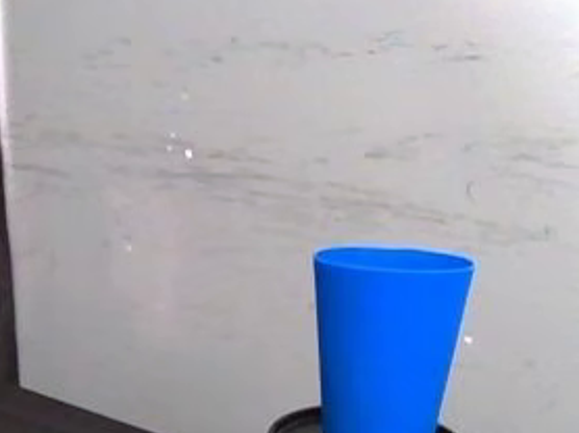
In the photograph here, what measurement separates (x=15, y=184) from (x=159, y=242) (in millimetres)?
258

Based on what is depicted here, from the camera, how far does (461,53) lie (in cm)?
72.6

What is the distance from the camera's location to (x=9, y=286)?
1.067m

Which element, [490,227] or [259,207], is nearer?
[490,227]

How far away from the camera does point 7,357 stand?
106.9 centimetres

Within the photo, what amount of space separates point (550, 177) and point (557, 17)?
0.398ft

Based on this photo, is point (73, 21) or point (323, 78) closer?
point (323, 78)

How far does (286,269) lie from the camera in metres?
0.837

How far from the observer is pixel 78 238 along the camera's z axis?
0.998 m

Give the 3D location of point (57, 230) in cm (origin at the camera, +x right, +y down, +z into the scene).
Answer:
(-29.4, 1.6, 101.6)

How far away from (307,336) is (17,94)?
0.499 meters

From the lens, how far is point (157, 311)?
36.93 inches

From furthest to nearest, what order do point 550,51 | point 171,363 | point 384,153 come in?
point 171,363 > point 384,153 > point 550,51

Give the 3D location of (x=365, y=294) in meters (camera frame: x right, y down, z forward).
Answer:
(0.028, 0.030, 0.312)

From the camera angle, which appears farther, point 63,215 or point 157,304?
point 63,215

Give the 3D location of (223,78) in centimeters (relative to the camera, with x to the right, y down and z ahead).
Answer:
(-6.9, -13.9, 85.7)

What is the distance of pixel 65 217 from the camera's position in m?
1.007

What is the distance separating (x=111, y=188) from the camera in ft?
3.146

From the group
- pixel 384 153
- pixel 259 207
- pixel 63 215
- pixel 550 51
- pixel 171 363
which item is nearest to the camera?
pixel 550 51

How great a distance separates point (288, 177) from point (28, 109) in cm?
39.4

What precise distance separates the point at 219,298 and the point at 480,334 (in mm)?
283

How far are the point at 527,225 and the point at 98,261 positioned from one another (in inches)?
19.93

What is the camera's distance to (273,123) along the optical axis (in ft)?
2.724
